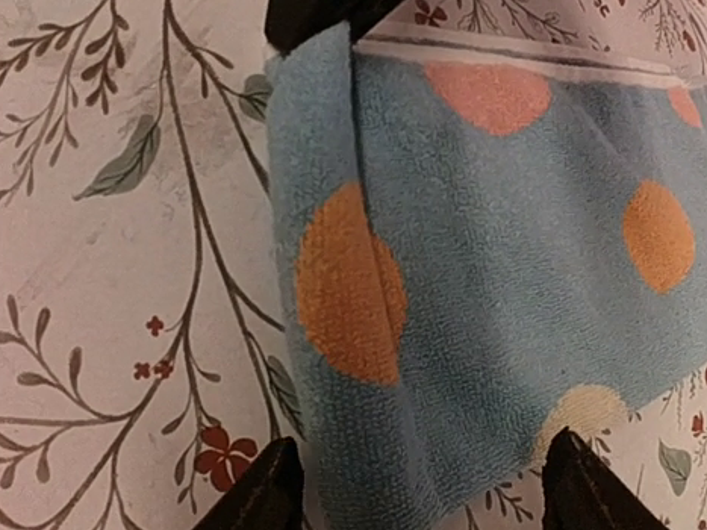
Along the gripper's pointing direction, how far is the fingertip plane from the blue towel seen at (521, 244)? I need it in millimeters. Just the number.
67
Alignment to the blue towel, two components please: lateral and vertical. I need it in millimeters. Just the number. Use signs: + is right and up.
30, 10
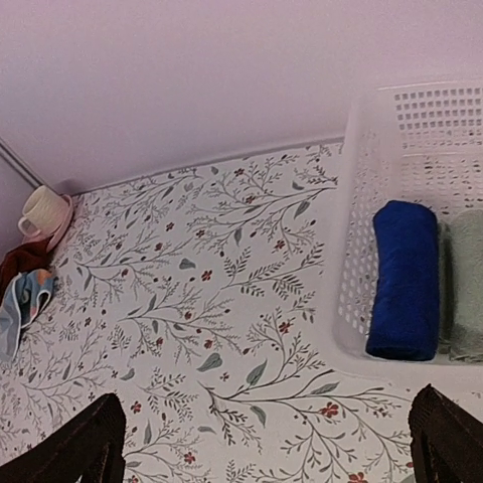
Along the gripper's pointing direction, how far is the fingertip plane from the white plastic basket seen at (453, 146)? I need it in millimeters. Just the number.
347
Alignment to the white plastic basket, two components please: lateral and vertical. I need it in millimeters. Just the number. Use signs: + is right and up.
251, 30
